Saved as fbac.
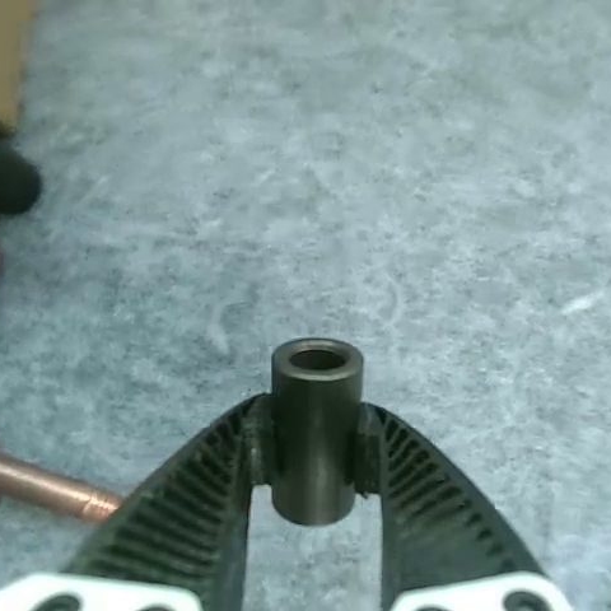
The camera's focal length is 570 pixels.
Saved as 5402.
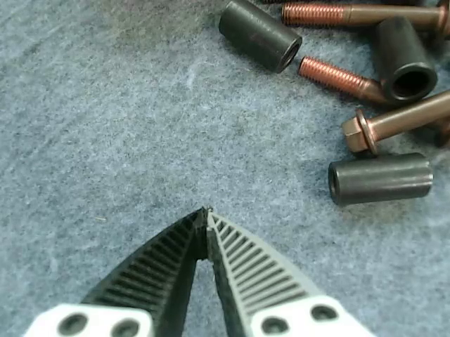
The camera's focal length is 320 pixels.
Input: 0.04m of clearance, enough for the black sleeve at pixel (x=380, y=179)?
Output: yes
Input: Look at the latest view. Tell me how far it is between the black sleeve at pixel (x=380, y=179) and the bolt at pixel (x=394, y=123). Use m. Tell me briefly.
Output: roughly 0.023m
